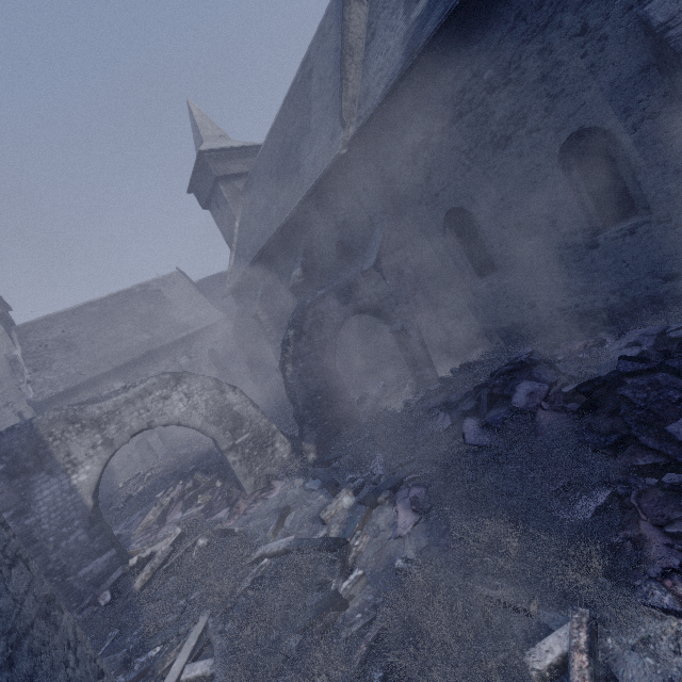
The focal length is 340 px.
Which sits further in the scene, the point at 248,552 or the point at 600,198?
the point at 600,198

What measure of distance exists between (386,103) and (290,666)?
10.9 meters

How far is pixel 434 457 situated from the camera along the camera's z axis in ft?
18.4

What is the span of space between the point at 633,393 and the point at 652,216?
13.2 ft

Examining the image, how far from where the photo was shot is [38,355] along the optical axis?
23234 mm

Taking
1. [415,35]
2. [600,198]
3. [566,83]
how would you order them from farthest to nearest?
1. [415,35]
2. [600,198]
3. [566,83]

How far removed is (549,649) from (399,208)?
9.45 metres

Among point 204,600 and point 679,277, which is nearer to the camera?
point 204,600

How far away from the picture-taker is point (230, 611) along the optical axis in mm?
5098

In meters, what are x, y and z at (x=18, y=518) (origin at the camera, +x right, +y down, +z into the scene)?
(-6.56, 3.61, 6.94)

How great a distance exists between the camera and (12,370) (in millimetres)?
22750

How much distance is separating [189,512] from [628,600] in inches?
418

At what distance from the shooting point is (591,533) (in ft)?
11.6

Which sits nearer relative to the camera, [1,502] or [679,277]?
[679,277]

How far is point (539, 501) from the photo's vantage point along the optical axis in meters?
3.93

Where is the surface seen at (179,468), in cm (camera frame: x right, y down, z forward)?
(-739, 583, 1561)

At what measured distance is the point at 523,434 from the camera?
5262 mm

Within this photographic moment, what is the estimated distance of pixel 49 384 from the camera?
21906 millimetres

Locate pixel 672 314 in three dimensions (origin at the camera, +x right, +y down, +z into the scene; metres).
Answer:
(6.03, -0.47, 6.20)

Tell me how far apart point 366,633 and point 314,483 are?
166 inches

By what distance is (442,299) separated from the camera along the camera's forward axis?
1011 cm

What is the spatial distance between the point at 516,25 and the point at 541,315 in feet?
19.0

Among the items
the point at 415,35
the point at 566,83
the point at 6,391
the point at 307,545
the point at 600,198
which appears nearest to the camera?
the point at 307,545
